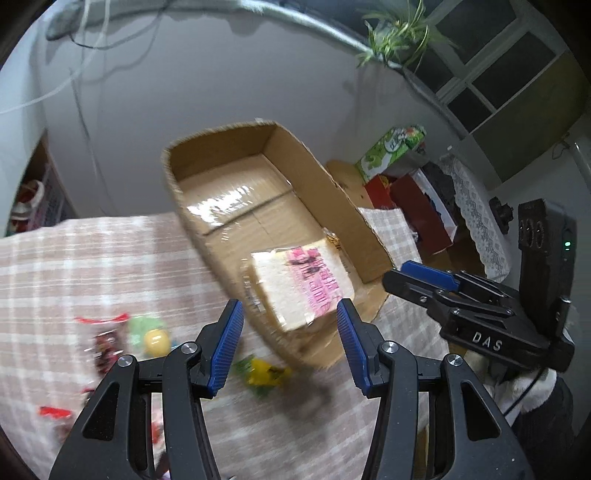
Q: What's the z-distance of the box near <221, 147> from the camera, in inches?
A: 9.9 in
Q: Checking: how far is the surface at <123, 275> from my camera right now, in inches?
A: 7.0 in
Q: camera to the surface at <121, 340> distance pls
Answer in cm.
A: 15.2 cm
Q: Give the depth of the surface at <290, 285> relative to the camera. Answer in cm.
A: 21.2 cm
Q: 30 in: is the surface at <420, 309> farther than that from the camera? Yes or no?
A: no
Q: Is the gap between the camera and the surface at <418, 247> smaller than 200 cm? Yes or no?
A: yes
